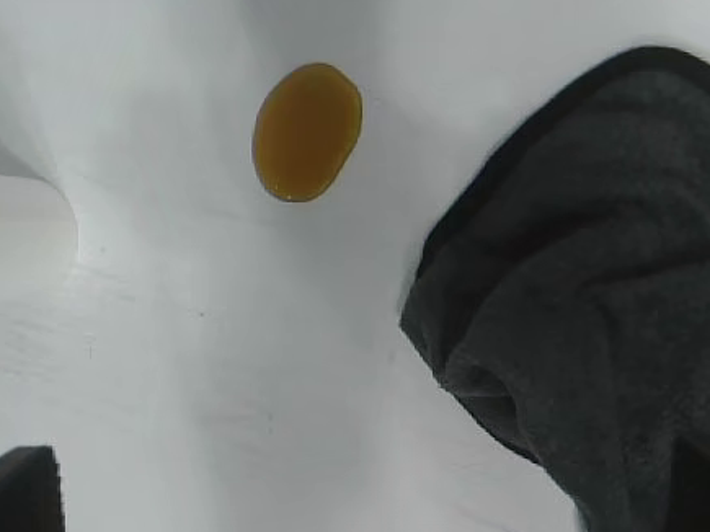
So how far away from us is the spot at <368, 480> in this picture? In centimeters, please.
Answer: The distance between the lens and the spot at <368, 480> is 31.5 cm.
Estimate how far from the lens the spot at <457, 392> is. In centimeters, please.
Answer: From the viewpoint of this photo, the spot at <457, 392> is 26.8 cm away.
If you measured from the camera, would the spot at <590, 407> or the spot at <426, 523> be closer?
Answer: Looking at the spot at <590, 407> and the spot at <426, 523>, the camera sits closer to the spot at <590, 407>.
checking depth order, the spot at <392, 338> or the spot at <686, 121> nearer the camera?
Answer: Between the spot at <392, 338> and the spot at <686, 121>, the lens is nearest to the spot at <686, 121>.
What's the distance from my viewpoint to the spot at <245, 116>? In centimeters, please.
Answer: Relative to the camera, the spot at <245, 116> sits at a depth of 33.5 cm.
